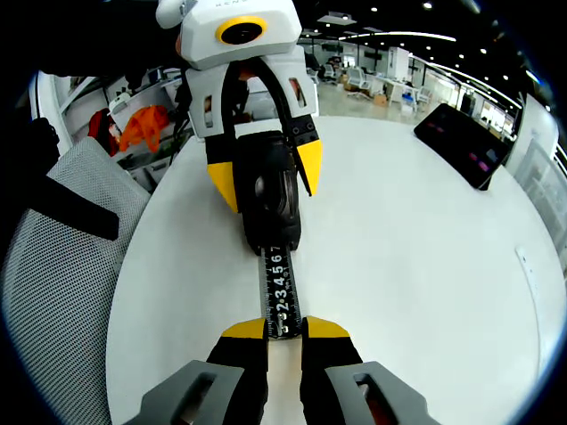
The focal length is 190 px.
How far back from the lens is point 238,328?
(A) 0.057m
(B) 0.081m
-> (B)
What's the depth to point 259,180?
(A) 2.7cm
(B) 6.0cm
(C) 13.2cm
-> (C)
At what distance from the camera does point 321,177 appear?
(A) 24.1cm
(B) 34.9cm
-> (A)
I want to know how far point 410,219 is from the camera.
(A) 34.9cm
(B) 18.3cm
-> (B)
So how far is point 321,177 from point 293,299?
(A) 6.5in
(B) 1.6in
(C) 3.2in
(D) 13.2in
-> (A)
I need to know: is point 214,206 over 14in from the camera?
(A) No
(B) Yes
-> (A)
